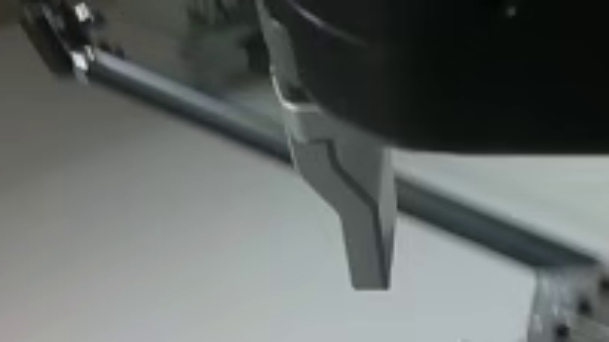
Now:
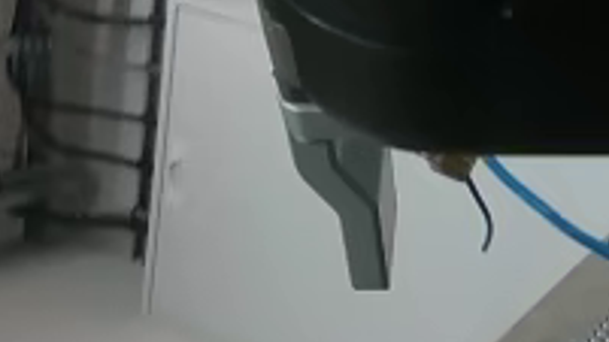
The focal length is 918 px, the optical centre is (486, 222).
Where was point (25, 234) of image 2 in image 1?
[249, 64]
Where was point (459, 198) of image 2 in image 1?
out of view
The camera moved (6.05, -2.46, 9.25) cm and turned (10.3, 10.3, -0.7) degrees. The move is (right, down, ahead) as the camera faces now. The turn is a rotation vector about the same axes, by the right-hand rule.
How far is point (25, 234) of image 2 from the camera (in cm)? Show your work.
Same point in image 1: (249, 64)
Lens distortion: small
Without the rotation = (249, 64) rotated by (-10.3, -10.3, 0.7) degrees = (68, 222)
Shift in x = 68 - 25 = 43 px
Pixels from centre = 68 - 486 = -418 px
Depth = (focal length * move right - pixels from centre * move ahead) / shift = (918 * 6.05 - (-418) * 9.25) / 43 = (5553.9 - (-3866.5)) / 43 = 9420.4 / 43 = 219.1 cm
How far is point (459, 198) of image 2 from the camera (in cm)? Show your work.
Same point in image 1: out of view, so can't triangulate
Depth ≈ 163.7 cm
